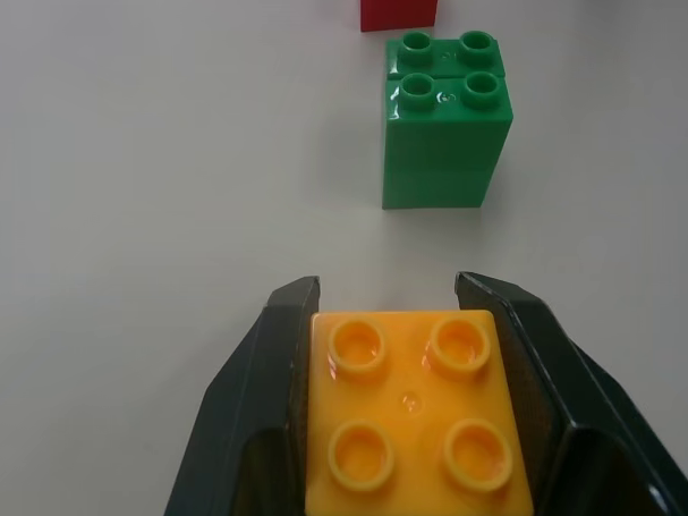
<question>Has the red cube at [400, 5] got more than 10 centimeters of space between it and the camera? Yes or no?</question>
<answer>yes</answer>
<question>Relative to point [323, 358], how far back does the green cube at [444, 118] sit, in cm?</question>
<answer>3.0</answer>
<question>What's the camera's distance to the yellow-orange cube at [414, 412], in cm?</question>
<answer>7.0</answer>
